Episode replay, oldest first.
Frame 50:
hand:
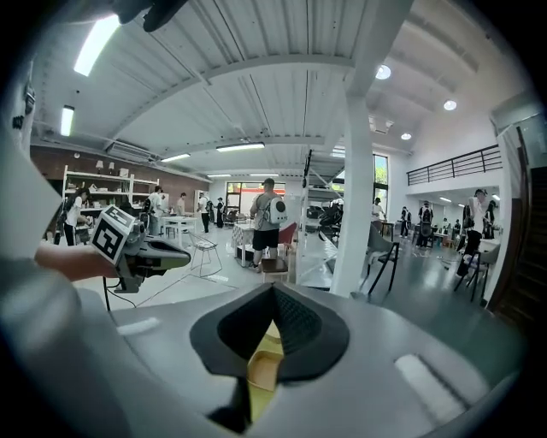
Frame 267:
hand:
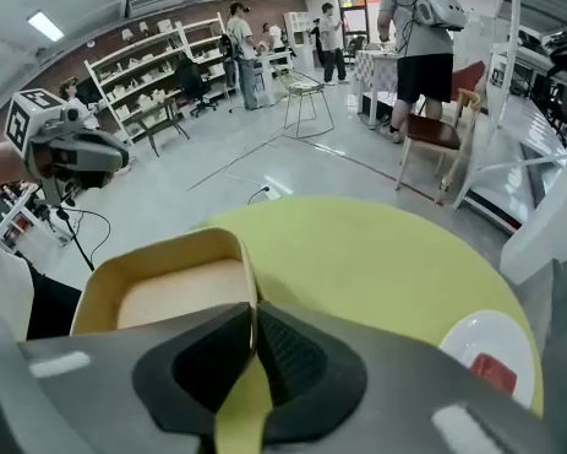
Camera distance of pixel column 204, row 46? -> approx. 2.75 meters
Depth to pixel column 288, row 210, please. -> approx. 0.27 meters
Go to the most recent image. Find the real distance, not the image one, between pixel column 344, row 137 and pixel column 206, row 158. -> approx. 1.52 meters
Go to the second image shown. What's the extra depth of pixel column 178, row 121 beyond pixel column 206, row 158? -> approx. 1.17 meters
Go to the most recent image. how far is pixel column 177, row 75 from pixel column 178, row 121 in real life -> approx. 0.96 meters
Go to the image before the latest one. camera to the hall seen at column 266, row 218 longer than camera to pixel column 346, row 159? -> yes
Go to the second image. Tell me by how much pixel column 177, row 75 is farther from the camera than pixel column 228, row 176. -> approx. 0.90 meters
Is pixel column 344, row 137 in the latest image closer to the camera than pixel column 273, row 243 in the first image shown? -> yes
